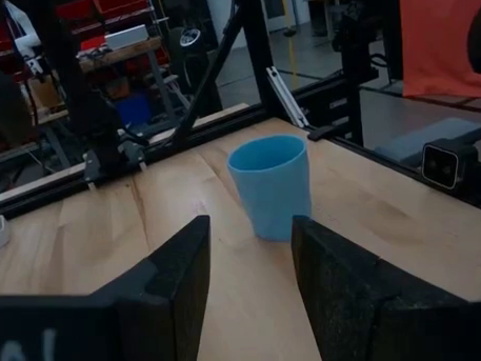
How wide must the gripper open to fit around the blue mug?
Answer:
78 mm.
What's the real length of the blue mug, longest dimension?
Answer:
125 mm.
